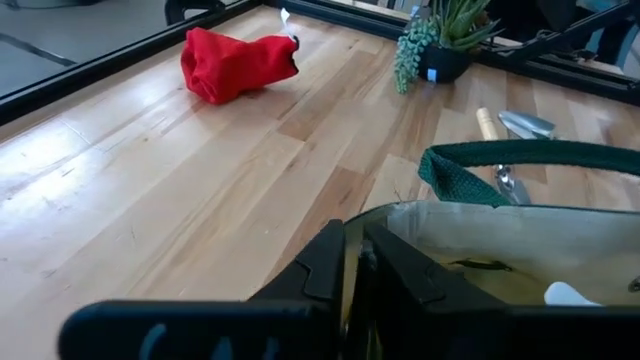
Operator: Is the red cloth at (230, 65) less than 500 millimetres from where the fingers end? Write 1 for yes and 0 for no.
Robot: 1
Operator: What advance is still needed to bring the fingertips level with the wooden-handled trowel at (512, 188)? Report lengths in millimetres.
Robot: 233 millimetres
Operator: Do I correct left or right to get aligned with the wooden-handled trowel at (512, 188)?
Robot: Right
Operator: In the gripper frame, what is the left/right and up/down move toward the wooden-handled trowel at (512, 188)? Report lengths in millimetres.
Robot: Right by 197 millimetres; down by 71 millimetres
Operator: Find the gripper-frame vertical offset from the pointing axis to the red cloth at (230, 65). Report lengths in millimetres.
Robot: Up by 55 millimetres
